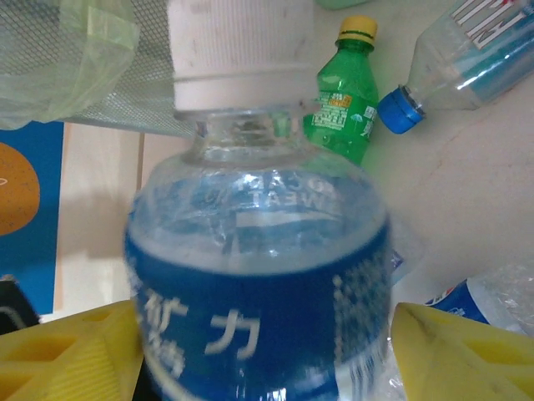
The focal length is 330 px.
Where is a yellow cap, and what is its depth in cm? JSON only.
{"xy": [356, 27], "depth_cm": 25.6}
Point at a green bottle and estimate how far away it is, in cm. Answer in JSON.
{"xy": [340, 127], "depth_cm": 25.2}
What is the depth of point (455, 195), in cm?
23.8
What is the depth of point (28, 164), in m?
0.569
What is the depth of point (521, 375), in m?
0.058
